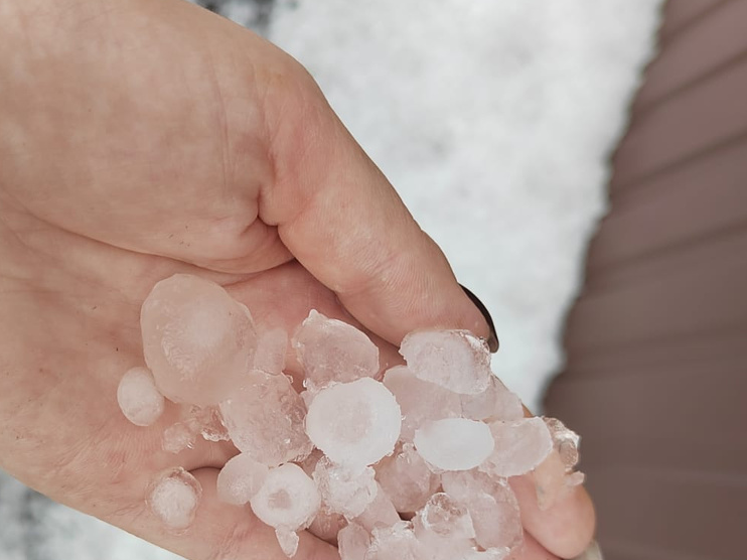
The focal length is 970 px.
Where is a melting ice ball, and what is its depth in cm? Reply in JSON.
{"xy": [196, 339], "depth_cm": 18.0}
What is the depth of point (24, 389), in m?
0.184
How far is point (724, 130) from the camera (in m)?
0.254
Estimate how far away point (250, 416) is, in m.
0.188
